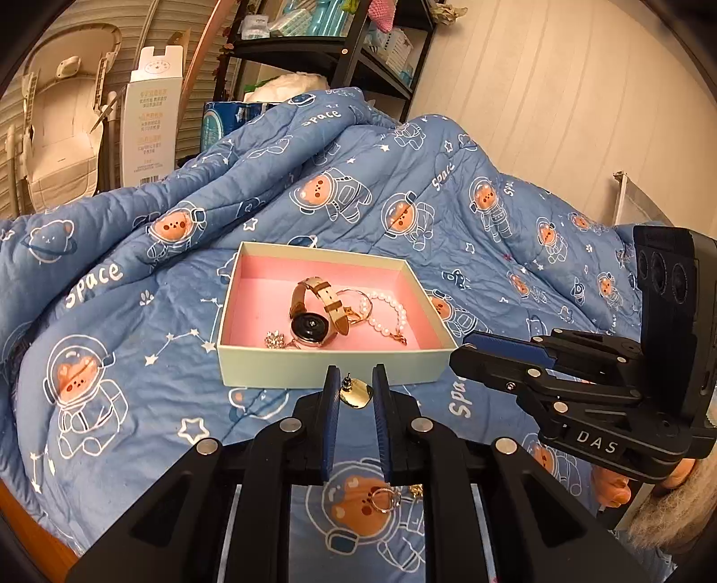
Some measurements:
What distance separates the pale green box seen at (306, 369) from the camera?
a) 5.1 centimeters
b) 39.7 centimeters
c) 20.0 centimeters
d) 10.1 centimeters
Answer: c) 20.0 centimeters
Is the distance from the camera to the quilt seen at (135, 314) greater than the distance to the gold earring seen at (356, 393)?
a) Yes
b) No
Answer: a) Yes
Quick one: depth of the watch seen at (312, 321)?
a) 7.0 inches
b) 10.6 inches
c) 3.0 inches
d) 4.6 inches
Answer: b) 10.6 inches
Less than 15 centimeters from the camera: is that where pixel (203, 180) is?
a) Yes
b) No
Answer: b) No
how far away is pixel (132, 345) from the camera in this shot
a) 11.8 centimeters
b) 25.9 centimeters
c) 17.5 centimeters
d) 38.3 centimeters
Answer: c) 17.5 centimeters
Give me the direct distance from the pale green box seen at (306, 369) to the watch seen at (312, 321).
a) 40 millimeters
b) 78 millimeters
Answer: b) 78 millimeters
